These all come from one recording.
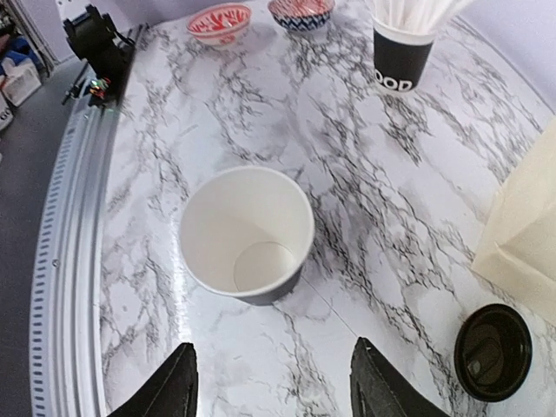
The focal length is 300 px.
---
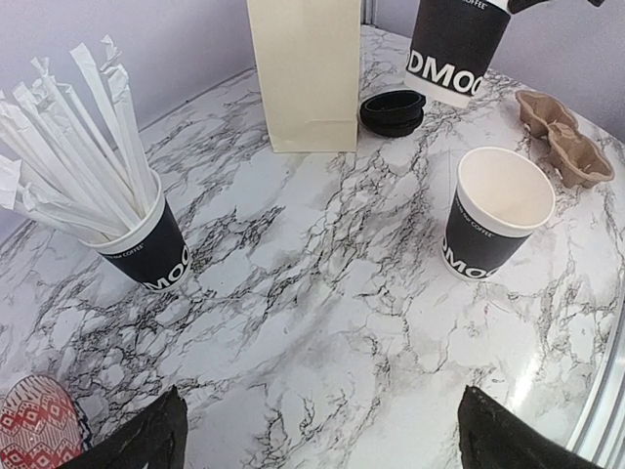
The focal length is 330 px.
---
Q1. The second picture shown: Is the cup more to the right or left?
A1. Right

